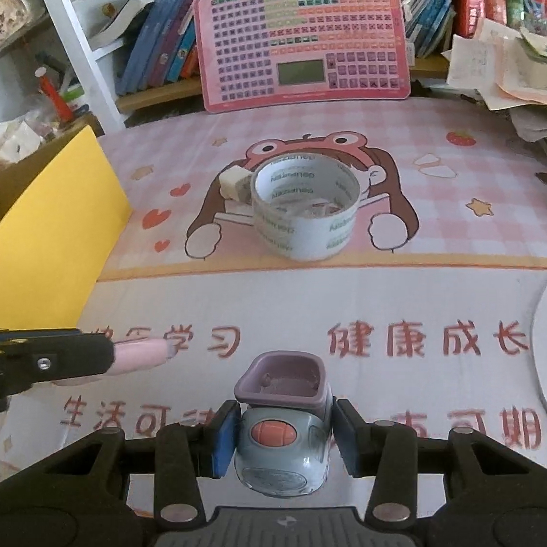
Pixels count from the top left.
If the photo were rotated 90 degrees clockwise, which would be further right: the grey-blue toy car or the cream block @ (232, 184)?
the cream block
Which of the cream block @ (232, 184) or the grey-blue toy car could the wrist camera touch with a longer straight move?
the cream block
